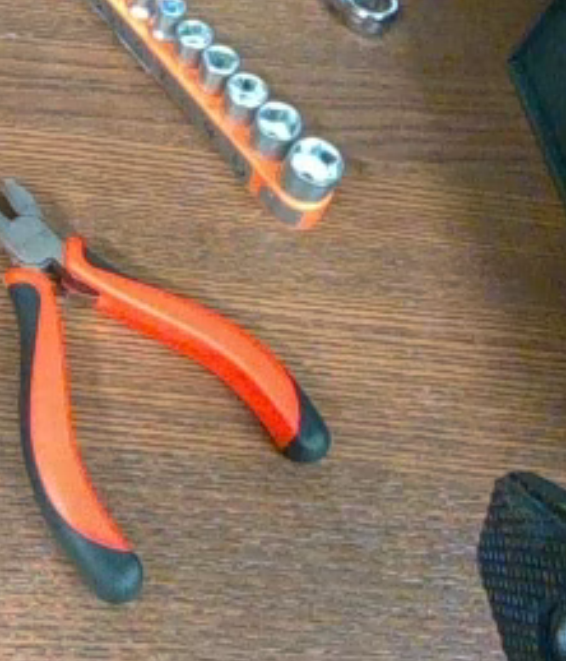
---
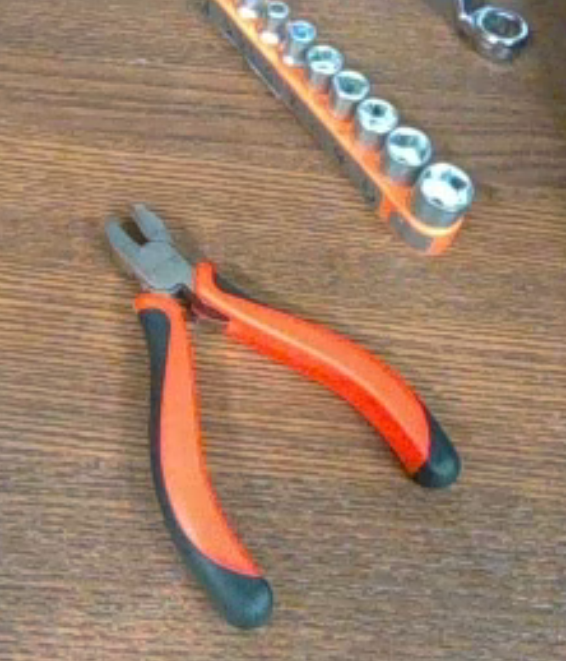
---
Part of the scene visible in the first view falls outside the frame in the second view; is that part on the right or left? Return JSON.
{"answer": "right"}

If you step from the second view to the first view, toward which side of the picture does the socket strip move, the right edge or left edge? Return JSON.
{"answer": "left edge"}

